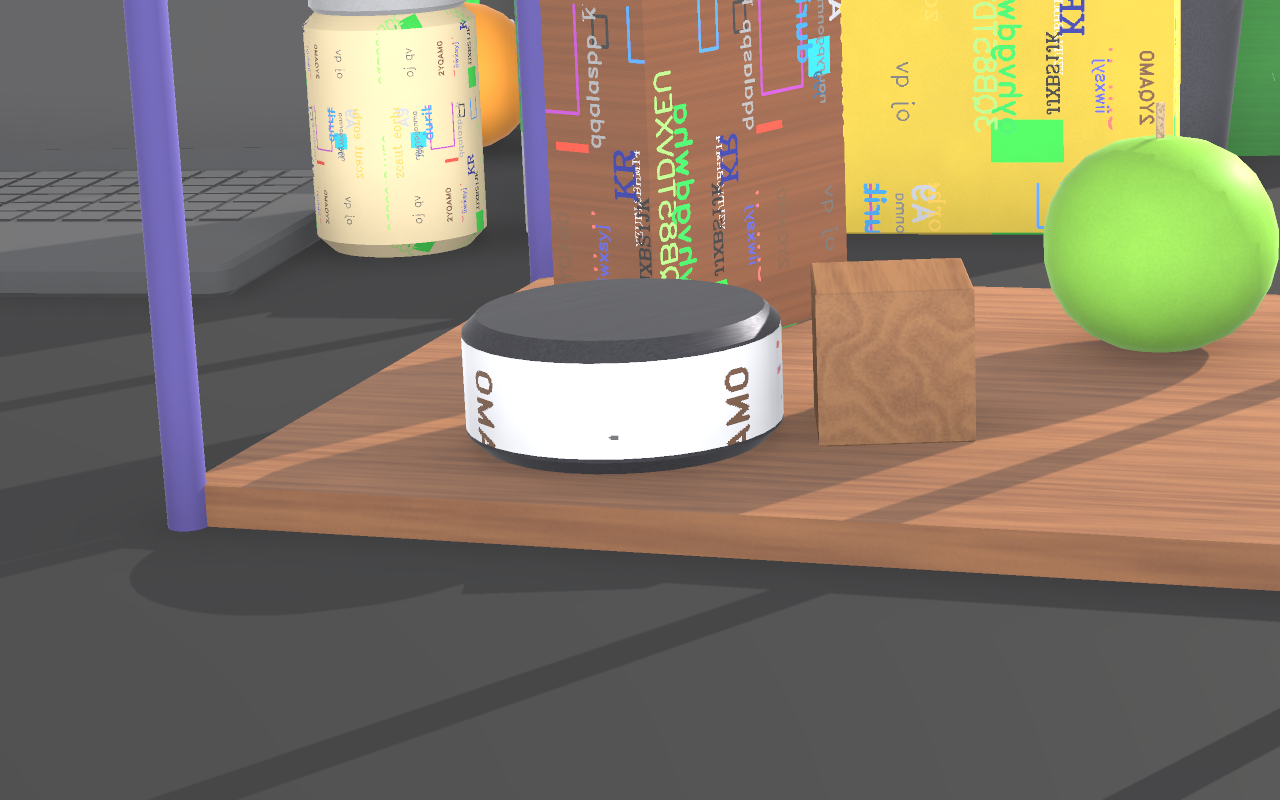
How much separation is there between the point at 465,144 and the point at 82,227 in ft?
0.507

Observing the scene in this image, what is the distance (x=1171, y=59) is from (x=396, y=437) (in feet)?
1.310

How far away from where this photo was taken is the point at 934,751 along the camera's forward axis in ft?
1.825

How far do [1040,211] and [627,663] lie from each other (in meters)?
0.490

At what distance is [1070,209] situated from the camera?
31.83 inches

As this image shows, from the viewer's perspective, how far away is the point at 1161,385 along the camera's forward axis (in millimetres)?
788

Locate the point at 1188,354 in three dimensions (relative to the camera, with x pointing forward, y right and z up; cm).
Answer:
(82.2, 16.0, 1.3)

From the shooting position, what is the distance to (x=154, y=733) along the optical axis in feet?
1.916

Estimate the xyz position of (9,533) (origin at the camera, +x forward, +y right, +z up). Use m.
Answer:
(0.732, -0.163, -0.035)

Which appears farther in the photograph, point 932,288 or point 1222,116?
point 1222,116

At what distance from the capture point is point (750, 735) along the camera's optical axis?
1.867 feet

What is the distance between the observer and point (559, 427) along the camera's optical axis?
71.8cm

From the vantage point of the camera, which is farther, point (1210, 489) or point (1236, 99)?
point (1236, 99)

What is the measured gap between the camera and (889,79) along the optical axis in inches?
41.80

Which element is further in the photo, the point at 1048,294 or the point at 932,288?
the point at 1048,294

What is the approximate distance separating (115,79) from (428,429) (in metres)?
0.510

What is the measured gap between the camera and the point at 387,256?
1.073 meters
